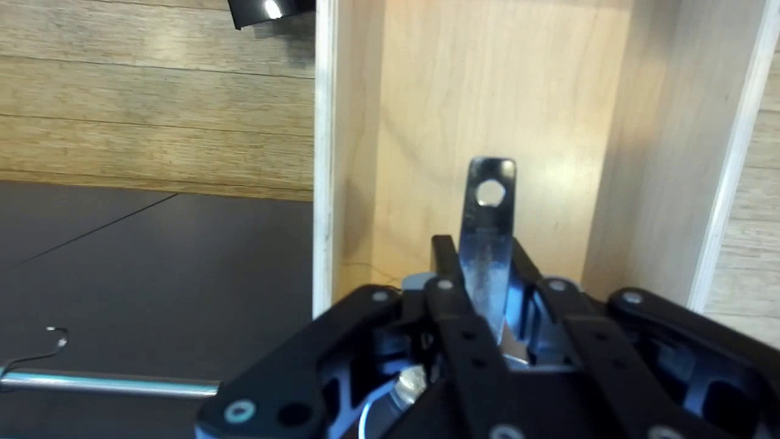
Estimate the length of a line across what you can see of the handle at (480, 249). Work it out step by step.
Physical span ≈ 1.8 cm
Edge pixels: (460, 248), (512, 251)
Apparent span = √((512 − 460)² + (251 − 248)²) = 52 px
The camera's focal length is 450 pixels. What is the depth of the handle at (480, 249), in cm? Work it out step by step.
Distance from the camera = focal length × physical span / apparent span = 450 × 1.8 / 52 = 15.6 cm
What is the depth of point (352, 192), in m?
0.373
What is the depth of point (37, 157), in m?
1.185
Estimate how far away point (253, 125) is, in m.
1.146
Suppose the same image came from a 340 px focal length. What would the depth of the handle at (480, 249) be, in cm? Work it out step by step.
Distance from the camera = focal length × physical span / apparent span = 340 × 1.8 / 52 = 11.8 cm
